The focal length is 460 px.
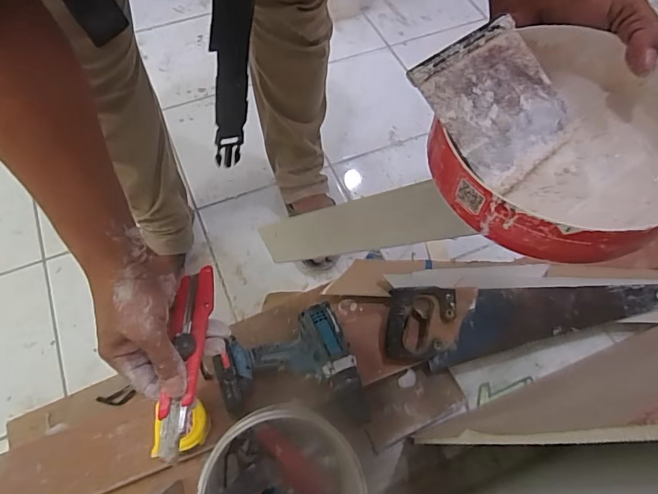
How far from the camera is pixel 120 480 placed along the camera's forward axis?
63.8cm

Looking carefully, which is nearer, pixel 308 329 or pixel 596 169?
pixel 596 169

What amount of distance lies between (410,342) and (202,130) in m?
0.643

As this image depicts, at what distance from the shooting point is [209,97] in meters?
1.030

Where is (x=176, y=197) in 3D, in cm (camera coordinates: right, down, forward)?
(-27.0, -8.7, 80.4)

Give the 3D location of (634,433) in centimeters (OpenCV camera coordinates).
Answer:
(18.0, 11.0, 28.2)

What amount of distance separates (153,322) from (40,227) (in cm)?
65.6

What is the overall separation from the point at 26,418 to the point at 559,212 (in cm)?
79.0

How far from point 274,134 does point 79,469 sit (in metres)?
0.618

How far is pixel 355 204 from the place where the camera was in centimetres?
62.3

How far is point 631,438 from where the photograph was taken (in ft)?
0.930

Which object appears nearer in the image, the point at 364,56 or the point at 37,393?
the point at 37,393

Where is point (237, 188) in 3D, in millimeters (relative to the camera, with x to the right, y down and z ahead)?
(-190, -121, 946)

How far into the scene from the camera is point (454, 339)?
74.0 cm

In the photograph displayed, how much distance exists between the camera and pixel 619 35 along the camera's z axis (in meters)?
0.339

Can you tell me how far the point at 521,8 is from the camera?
0.362 meters

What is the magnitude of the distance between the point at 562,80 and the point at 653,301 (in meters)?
0.586

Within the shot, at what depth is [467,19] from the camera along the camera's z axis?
121.1cm

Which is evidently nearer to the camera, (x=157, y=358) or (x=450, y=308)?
(x=157, y=358)

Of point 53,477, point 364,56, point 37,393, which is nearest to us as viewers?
point 53,477

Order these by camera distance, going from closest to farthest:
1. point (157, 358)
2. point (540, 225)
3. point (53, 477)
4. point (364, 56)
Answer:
1. point (540, 225)
2. point (157, 358)
3. point (53, 477)
4. point (364, 56)

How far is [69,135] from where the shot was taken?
36.0 centimetres

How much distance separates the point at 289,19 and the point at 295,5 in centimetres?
2.0
